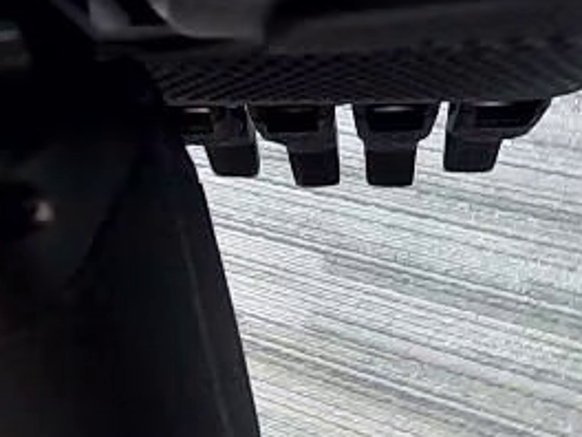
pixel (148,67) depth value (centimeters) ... 5.9
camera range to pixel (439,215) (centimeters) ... 62.0
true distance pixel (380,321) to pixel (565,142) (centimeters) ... 24.3
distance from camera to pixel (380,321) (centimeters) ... 61.7
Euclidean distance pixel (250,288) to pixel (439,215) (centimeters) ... 20.5
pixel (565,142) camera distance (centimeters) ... 62.5
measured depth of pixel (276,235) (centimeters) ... 68.3
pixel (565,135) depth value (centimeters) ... 62.6
